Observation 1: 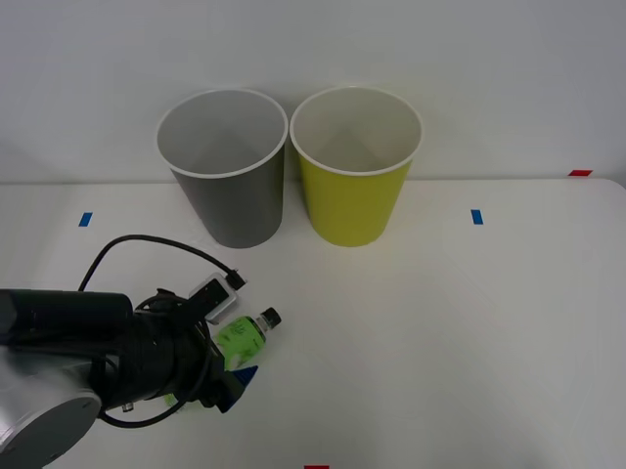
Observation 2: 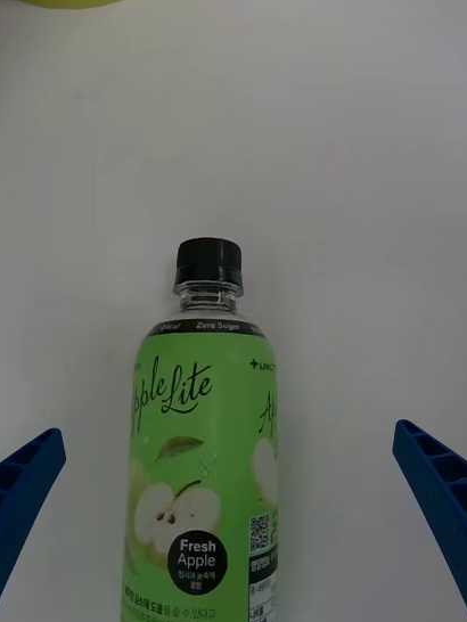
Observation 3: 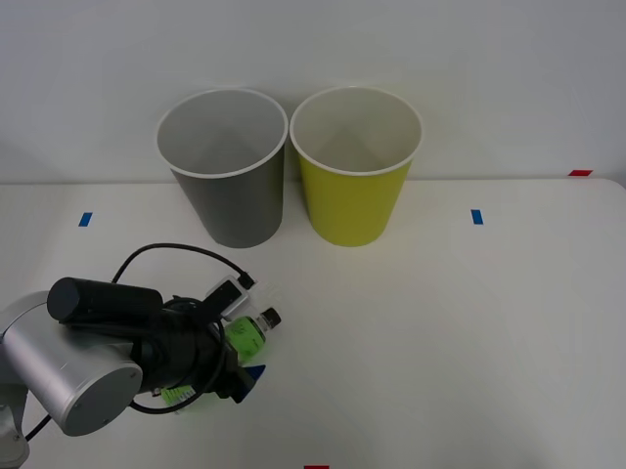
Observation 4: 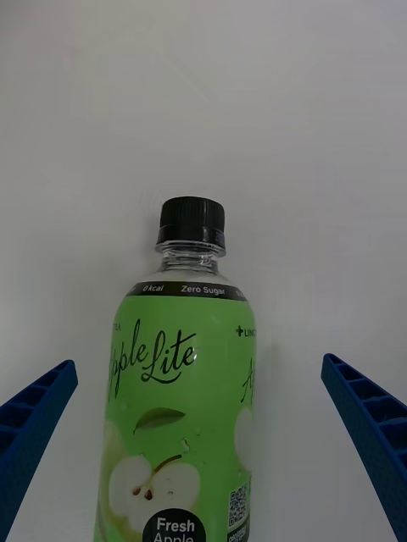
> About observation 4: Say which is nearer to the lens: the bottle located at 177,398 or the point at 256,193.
The bottle located at 177,398.
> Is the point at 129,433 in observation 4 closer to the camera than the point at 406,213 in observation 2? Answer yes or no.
Yes.
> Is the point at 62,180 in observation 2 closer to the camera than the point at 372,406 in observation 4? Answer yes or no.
No.
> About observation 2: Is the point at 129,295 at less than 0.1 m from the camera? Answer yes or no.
No.
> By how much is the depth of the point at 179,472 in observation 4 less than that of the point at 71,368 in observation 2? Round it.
0.12 m.
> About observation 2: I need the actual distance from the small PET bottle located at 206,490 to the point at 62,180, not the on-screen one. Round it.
0.19 m.
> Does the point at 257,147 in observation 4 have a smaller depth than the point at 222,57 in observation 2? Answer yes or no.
Yes.
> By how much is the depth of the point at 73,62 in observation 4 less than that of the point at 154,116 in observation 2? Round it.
0.06 m.
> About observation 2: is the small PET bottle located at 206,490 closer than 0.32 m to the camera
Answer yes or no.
Yes.
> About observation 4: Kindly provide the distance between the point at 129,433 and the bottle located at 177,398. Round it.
0.02 m.
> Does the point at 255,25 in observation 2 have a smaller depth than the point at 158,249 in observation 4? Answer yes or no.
No.
